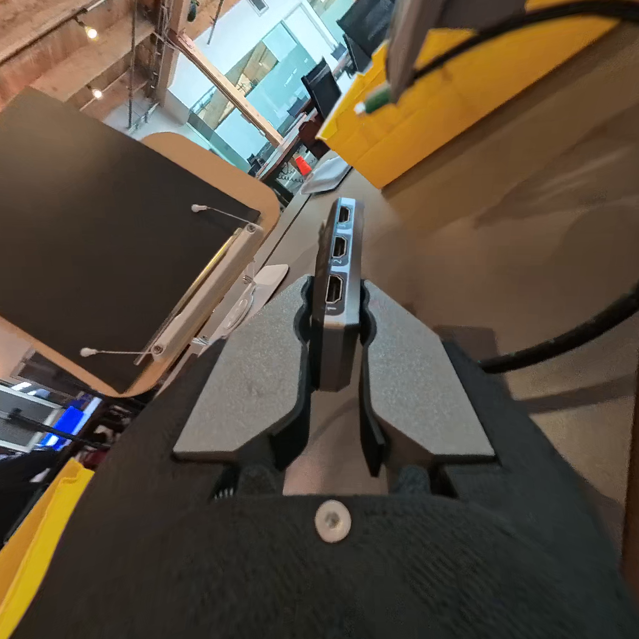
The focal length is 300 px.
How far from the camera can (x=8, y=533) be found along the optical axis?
1626mm

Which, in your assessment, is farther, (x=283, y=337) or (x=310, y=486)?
(x=310, y=486)

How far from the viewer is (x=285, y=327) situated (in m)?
0.10

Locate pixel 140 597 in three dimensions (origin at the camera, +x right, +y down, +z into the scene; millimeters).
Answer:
(-24, 38, 45)

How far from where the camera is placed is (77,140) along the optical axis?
0.46 meters

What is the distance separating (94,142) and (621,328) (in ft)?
2.04

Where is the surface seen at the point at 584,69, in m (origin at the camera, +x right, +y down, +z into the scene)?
(0.208, -0.195, 0.219)

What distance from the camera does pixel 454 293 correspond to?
0.19m

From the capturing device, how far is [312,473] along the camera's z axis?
20.0cm

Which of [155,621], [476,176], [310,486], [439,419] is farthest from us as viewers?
[476,176]

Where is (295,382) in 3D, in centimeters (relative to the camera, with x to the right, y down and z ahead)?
(-0.6, 1.6, 8.1)

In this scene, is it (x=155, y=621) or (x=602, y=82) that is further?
(x=602, y=82)

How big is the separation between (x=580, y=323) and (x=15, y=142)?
707 millimetres

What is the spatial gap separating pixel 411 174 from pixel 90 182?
0.44 m

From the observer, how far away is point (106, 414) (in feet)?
8.04

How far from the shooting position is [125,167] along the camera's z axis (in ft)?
1.46

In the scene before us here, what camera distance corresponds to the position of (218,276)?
389mm

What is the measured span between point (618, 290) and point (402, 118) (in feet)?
0.91

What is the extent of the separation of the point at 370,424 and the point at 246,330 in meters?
0.05

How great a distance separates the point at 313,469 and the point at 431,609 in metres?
0.17

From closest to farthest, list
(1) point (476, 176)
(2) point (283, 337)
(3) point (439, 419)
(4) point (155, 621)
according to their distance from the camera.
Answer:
(4) point (155, 621), (3) point (439, 419), (2) point (283, 337), (1) point (476, 176)

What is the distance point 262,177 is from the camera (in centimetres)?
284.7
